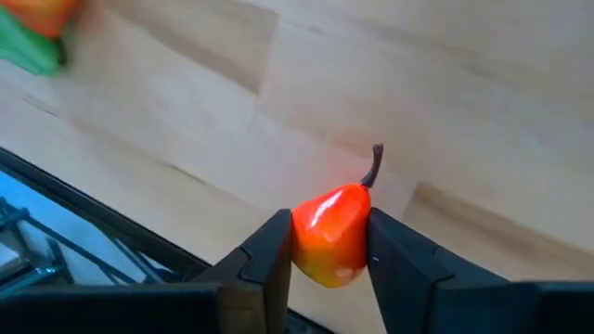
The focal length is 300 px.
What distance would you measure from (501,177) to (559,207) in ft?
0.062

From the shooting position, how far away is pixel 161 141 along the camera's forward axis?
0.474ft

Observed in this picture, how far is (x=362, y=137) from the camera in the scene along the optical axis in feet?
0.355

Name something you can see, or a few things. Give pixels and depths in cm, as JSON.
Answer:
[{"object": "small red-orange pear", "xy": [333, 235], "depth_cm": 9.4}]

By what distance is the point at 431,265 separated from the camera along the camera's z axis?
6.5cm

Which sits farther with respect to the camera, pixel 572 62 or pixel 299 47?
pixel 299 47

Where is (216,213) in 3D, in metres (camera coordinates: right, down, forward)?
(-0.042, 0.023, 0.148)

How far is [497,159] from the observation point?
95 mm

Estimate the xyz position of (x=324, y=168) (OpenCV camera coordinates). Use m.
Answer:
(0.008, 0.000, 0.118)

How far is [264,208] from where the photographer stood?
136 mm

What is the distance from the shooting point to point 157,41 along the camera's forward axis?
12.5cm

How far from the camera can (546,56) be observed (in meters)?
0.082

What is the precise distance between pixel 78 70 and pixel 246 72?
9.6 cm

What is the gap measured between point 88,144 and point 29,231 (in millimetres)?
2554

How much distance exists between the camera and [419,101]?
97 mm

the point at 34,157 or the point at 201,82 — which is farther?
the point at 34,157

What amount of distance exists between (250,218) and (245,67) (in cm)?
6.8

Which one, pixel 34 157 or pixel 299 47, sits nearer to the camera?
pixel 299 47
